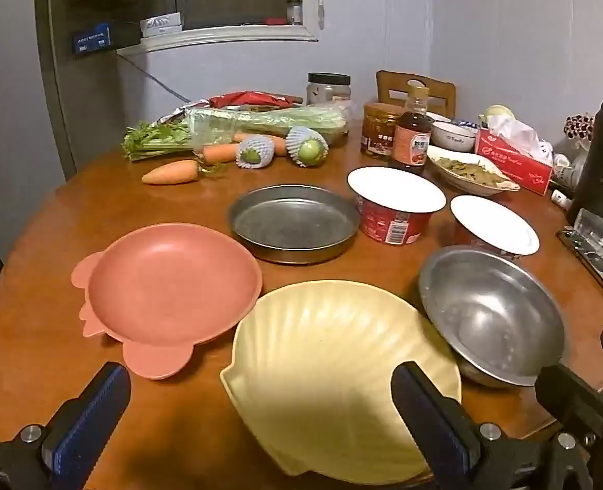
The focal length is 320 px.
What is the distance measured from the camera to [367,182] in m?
0.356

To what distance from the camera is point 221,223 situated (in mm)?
363

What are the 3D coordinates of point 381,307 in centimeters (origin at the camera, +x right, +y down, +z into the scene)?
(5.9, 4.4, 22.2)

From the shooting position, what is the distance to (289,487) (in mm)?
132

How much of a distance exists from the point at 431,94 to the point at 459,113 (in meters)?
0.161

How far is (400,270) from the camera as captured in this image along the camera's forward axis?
0.293 meters

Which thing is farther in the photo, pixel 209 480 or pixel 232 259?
pixel 232 259

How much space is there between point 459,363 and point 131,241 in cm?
29.6

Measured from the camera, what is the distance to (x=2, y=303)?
0.759 feet

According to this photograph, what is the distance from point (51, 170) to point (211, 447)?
956mm

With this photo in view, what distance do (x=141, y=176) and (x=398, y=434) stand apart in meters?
0.525

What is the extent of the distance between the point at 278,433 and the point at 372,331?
9.8cm

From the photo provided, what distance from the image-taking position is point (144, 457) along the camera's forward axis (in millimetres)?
138

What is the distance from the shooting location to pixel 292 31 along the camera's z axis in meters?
1.234

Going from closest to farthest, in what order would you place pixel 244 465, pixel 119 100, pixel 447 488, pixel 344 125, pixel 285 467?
pixel 447 488, pixel 285 467, pixel 244 465, pixel 344 125, pixel 119 100

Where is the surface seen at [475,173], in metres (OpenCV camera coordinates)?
(0.308, -0.130, 0.489)

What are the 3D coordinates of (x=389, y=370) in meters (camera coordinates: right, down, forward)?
(0.060, 0.081, 0.192)

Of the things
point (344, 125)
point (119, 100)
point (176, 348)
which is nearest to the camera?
point (176, 348)

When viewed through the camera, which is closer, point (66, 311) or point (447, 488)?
point (447, 488)

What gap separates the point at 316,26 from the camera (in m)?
1.230

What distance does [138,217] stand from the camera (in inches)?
14.52

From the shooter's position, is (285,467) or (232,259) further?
(232,259)

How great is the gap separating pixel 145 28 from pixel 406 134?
53.80 inches
